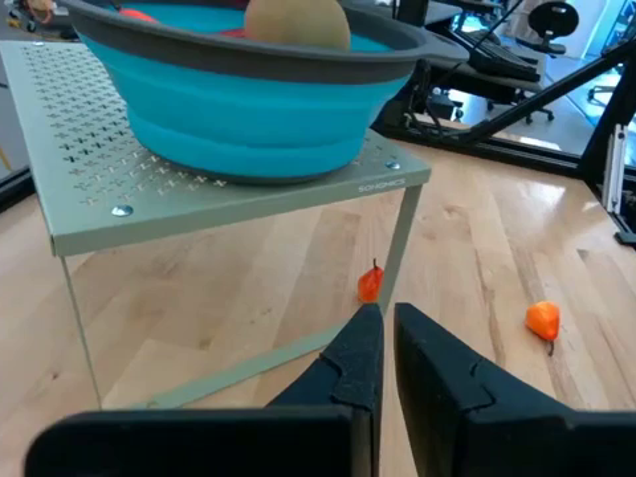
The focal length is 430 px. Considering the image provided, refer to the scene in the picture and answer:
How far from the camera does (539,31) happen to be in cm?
354.8

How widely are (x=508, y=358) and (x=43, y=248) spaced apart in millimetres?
430

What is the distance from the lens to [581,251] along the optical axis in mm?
529

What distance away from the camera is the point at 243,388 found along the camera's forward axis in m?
0.308

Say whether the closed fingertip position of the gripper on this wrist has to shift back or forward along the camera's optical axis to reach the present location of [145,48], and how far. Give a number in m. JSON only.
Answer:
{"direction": "forward", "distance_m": 0.067}

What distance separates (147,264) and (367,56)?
0.303 meters

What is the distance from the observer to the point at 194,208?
0.217 metres

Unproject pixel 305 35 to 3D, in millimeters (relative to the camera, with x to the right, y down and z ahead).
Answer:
(-6, -100, 211)

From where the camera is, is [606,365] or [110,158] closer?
[110,158]

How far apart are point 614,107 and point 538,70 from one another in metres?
0.450

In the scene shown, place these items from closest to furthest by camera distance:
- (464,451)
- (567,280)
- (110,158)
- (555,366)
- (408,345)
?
(464,451)
(408,345)
(110,158)
(555,366)
(567,280)

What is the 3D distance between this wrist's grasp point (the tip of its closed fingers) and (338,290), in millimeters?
301

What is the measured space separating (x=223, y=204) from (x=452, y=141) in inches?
24.39

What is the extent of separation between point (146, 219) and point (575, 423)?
0.200 metres

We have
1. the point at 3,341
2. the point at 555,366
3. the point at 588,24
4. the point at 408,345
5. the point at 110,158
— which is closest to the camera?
the point at 408,345

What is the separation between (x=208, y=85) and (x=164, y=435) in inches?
6.66

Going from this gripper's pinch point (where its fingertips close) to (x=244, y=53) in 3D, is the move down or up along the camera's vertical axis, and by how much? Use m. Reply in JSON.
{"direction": "up", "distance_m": 0.091}

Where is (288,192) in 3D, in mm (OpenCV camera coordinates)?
(-16, -25, 241)

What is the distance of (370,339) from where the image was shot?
0.081 m

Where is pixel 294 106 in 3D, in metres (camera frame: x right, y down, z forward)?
(-0.010, -0.059, 0.192)

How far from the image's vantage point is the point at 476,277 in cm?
45.4

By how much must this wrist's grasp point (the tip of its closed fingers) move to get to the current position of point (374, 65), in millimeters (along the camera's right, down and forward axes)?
(8, -96, 79)

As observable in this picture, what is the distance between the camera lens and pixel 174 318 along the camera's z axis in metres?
0.354

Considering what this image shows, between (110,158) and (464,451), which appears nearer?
(464,451)

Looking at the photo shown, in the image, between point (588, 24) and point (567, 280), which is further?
point (588, 24)

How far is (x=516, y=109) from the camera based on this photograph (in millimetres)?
700

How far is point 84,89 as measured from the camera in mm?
328
